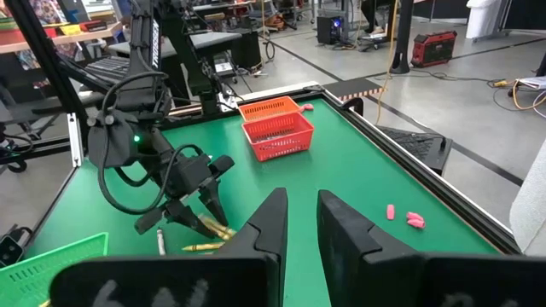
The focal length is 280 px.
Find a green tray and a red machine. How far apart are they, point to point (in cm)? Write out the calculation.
Green tray: pixel (27, 276), depth ≈ 39.9 cm
Red machine: pixel (432, 47), depth ≈ 335.6 cm
Offset across the image ≈ 272.2 cm
Depth offset = 335.6 − 39.9 = 295.7 cm
Total distance = √(offset across the image² + depth offset²) = √(272.2² + 295.7²) = 401.9 cm
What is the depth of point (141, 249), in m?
0.457
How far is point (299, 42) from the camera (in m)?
4.938
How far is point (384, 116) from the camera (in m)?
2.465
